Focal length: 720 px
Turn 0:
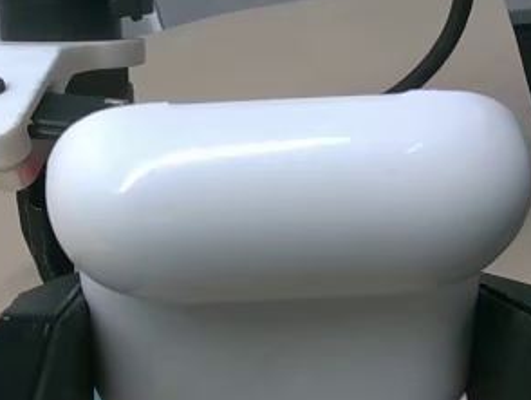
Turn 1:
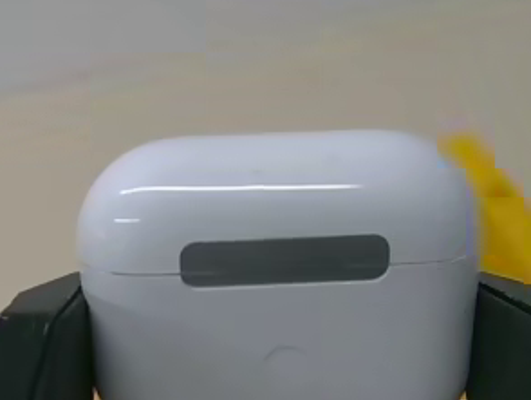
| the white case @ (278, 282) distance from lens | 8 cm. |
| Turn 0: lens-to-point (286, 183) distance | 7 cm. |
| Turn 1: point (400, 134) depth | 9 cm. |
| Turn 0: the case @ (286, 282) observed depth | 7 cm. |
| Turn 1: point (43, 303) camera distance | 8 cm. |
